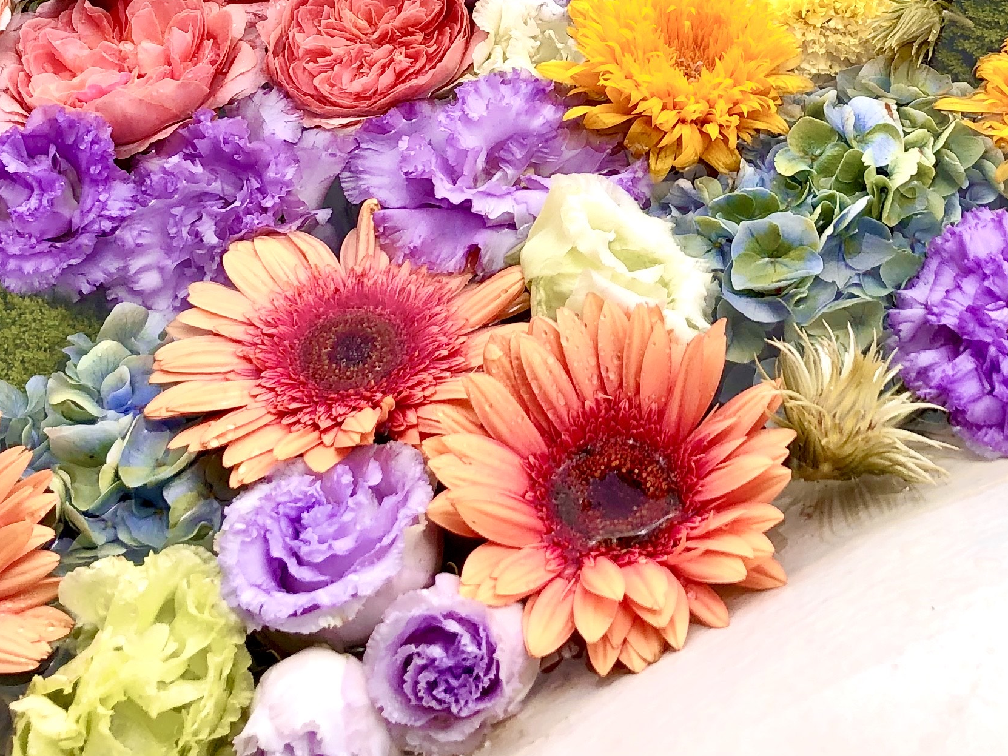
[INFO] straight-line distance the purple carnation at (475, 169) to the peach rose at (128, 59): 4.2 in
[INFO] the purple carnation at (475, 169) camera range: 24.7 in
[INFO] physical length of the purple carnation at (475, 169): 2.8 in
[INFO] depth of the peach rose at (128, 59): 25.9 in
